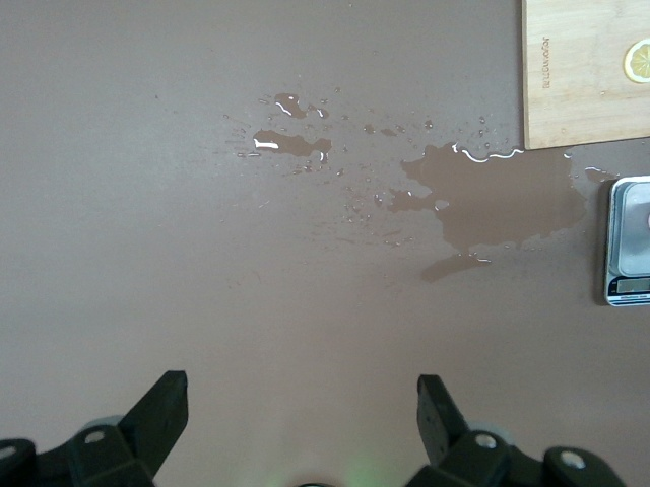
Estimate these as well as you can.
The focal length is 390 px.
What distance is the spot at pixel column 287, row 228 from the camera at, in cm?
62.1
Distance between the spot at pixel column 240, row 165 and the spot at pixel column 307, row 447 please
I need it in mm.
499
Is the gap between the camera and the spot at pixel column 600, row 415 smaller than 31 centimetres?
Nope.
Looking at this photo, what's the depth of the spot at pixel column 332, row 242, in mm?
625
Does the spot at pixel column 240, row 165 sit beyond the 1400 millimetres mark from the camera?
Nope.
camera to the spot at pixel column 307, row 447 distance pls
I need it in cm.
69.3
